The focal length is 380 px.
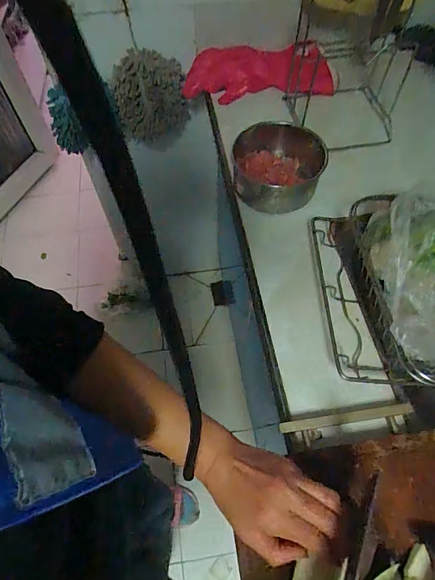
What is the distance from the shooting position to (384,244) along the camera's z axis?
43.1cm

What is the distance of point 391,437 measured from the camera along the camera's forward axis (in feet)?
1.274

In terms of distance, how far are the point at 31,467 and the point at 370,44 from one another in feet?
2.535

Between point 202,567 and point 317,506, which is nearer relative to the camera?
point 317,506

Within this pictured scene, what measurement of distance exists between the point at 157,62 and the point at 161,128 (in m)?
0.166

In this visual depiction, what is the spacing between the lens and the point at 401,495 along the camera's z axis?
0.363 m

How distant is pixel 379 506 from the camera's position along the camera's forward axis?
0.358m

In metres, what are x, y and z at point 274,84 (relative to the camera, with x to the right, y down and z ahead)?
(0.108, -0.387, 0.707)

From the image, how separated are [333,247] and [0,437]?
462mm

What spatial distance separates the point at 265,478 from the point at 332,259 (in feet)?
1.019

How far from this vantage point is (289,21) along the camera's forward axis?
88.8 centimetres

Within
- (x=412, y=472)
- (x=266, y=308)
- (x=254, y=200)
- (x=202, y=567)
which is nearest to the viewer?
(x=412, y=472)

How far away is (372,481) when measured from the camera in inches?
14.52

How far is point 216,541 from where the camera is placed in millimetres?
996

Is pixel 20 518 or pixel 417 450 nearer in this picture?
pixel 20 518

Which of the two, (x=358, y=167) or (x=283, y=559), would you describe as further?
(x=358, y=167)

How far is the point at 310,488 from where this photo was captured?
31.3 cm

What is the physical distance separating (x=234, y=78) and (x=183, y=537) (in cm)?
110.7

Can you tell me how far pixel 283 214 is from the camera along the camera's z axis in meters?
0.566

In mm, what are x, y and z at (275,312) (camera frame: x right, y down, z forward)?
(74, 28, 478)

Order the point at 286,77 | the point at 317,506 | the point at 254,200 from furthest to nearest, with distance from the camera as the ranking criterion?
1. the point at 286,77
2. the point at 254,200
3. the point at 317,506

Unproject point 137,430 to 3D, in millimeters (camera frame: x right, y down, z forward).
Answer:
(-69, 121, 322)

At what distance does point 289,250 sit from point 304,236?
0.034m
